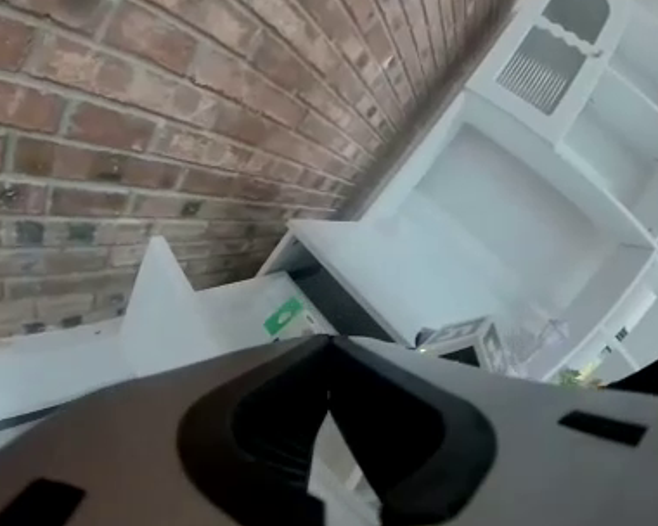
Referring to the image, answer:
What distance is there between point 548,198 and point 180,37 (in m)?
1.086

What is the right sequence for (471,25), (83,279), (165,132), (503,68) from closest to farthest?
(165,132) → (83,279) → (503,68) → (471,25)

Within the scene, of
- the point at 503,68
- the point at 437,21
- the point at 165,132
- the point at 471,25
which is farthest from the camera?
the point at 471,25

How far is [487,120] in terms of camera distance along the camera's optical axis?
66.9cm

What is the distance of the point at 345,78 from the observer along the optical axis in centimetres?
44.5

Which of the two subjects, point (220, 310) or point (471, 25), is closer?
point (220, 310)

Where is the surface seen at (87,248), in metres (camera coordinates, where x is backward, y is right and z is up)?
(-0.329, -0.382, 0.007)

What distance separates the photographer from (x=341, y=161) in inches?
27.71

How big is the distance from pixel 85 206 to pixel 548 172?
1.125 meters

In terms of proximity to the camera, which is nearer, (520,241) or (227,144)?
(227,144)

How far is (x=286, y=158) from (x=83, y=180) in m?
0.376

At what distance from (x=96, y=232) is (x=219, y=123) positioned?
259 millimetres

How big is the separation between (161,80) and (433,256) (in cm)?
96.1

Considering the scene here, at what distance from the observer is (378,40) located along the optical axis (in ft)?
1.350

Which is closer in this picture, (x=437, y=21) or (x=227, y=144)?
(x=227, y=144)

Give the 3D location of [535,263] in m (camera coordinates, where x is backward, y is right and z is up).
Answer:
(-0.805, 0.733, -0.030)

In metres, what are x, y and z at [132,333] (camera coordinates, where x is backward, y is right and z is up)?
(-0.313, -0.266, -0.106)

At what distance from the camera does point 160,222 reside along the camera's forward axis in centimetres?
40.9

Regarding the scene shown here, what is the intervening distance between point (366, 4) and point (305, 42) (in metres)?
0.145

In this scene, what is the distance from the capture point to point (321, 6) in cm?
27.7

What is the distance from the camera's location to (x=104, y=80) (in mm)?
184

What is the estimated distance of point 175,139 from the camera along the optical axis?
310 mm

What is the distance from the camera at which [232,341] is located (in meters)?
0.456
